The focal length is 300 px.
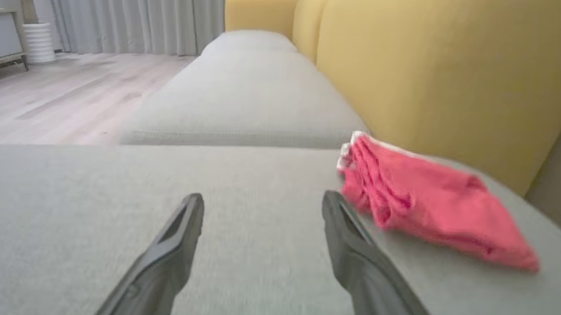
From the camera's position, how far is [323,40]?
1414mm

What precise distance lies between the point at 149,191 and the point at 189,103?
0.408 meters

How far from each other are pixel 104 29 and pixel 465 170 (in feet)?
13.070

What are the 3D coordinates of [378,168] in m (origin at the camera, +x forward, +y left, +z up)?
(0.292, -0.093, -0.011)

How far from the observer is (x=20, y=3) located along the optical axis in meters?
2.638

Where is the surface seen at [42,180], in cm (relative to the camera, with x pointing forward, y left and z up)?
(30.8, 26.4, -2.5)

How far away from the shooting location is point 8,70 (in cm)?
248.5

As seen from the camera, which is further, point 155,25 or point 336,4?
point 155,25

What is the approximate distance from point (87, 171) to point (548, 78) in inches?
28.54

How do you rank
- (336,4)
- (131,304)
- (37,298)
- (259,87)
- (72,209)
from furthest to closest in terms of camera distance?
(336,4)
(259,87)
(72,209)
(37,298)
(131,304)

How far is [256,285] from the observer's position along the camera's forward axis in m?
0.211

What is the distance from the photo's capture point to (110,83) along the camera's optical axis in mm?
2209

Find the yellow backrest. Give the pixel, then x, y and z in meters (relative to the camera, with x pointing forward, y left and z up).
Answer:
(446,58), at (0.526, -0.278, 0.165)

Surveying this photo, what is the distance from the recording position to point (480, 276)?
24.3 centimetres

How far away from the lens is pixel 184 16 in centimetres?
337.0

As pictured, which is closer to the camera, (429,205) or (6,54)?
(429,205)

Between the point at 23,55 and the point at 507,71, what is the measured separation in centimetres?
329.4

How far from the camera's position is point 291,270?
227mm
